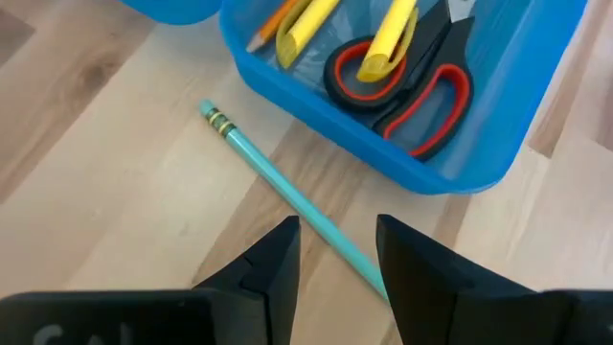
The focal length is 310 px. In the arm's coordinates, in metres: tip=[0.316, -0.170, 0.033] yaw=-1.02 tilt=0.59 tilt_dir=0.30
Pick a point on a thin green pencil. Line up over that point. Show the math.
Thin green pencil: pixel (286, 195)
Going straight down, the gripper lands at: (315, 234)
Error right in the image ~ -0.014 m
Error up in the image ~ 0.019 m
Image right, in the arm's axes = (cos(yaw), sin(yaw)) = (cos(-1.02), sin(-1.02)) = (0.523, -0.852)
Image up, in the arm's axes = (-sin(yaw), cos(yaw)) = (0.852, 0.523)
Move = error right * image right + error up * image up = -0.014 * (0.523, -0.852) + 0.019 * (0.852, 0.523) = (0.009, 0.022) m
Target = tip + move = (0.316, -0.170) + (0.009, 0.022) = (0.325, -0.148) m
Length of the move = sqrt(0.009**2 + 0.022**2) = 0.024 m
Lined up before the move (within 0.02 m)? 0.024 >= 0.02, so no
